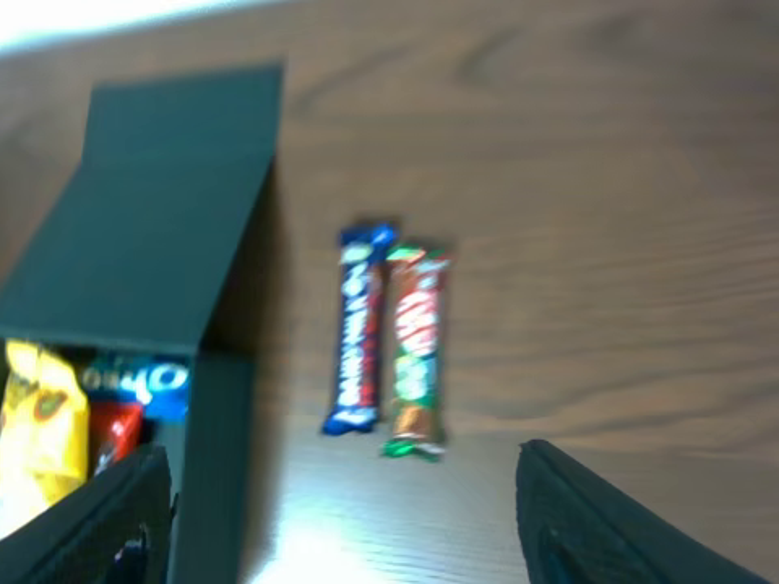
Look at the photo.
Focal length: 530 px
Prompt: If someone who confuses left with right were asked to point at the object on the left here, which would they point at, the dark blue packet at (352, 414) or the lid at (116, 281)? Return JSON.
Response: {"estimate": "the dark blue packet"}

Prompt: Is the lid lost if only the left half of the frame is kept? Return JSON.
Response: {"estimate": "no"}

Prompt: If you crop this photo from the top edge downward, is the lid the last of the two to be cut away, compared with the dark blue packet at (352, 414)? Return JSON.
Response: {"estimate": "no"}

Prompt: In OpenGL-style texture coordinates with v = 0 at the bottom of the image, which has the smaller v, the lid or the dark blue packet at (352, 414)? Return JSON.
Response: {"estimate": "the dark blue packet"}

